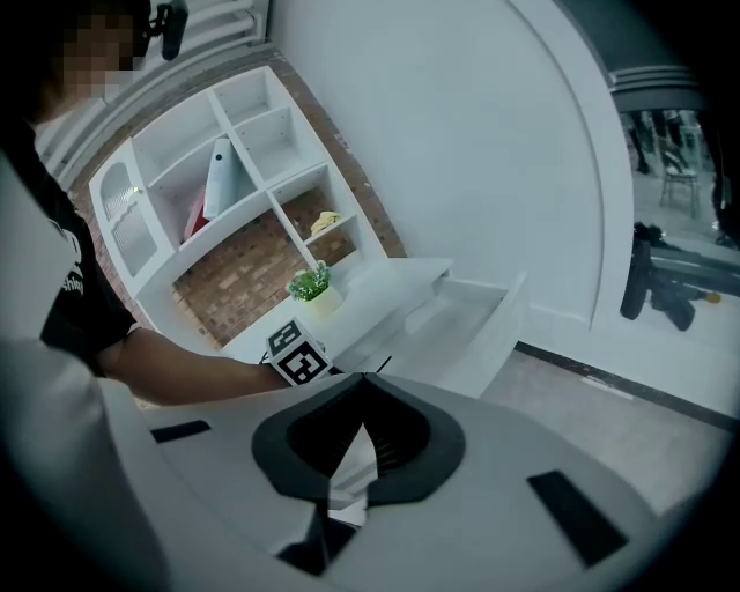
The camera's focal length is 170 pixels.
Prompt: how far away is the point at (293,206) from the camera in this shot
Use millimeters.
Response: approximately 856 mm

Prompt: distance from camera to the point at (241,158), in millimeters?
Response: approximately 494 mm

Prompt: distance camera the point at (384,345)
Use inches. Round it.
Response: approximately 20 in

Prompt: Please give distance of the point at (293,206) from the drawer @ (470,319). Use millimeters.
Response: approximately 958 mm

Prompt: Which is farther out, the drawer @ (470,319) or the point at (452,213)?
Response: the point at (452,213)

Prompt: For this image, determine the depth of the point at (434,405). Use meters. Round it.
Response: approximately 0.06 m

